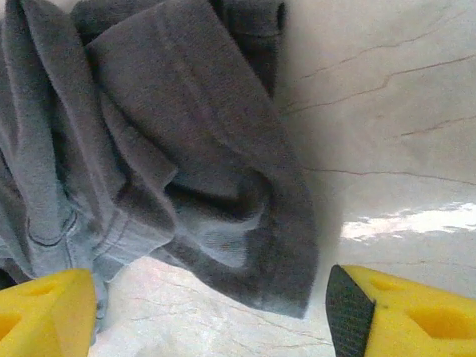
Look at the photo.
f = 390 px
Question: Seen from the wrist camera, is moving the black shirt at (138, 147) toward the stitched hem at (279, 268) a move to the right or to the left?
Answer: Right.

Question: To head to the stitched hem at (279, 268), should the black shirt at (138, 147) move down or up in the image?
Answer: Down.

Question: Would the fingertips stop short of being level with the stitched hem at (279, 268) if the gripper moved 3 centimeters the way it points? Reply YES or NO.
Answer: YES.

